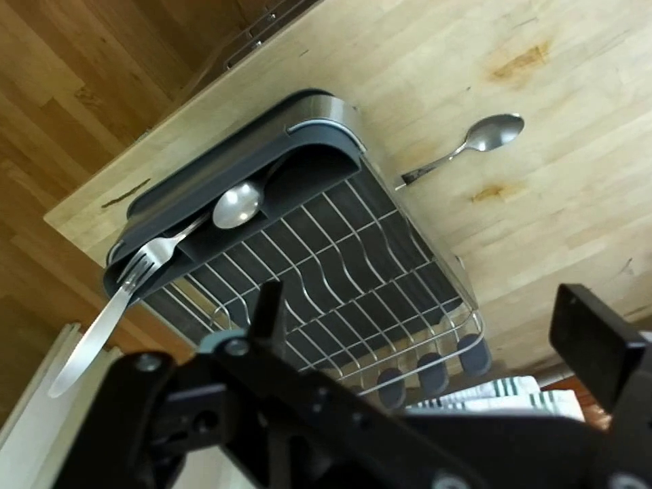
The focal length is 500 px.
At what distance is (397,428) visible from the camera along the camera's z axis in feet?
0.27

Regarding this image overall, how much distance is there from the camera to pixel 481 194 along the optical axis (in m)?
0.63

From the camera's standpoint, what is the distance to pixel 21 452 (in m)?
1.46

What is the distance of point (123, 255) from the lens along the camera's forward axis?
19.28 inches

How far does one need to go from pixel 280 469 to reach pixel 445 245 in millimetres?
609

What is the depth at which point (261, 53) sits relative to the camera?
521 millimetres

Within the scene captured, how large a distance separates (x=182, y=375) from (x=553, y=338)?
11.5cm

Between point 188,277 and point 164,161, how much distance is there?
5.92 inches

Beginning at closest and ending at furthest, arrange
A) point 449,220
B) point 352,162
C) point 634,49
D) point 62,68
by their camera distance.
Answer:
1. point 352,162
2. point 634,49
3. point 449,220
4. point 62,68

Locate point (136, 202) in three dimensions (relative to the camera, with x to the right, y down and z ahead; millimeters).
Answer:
(-218, -49, 573)

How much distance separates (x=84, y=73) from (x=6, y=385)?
5.344 ft

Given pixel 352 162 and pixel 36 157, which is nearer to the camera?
pixel 352 162

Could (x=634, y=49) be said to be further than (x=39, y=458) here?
No

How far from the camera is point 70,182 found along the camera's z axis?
1.67 meters

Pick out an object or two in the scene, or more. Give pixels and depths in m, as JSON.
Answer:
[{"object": "fork", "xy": [156, 251], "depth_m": 0.480}, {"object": "knife", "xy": [94, 340], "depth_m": 0.510}, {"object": "spoon", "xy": [238, 204], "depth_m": 0.453}]

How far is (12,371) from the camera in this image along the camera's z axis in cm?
224.3

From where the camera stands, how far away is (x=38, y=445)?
4.973 feet

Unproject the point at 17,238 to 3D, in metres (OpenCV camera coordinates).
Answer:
(-1.122, -0.023, 1.810)
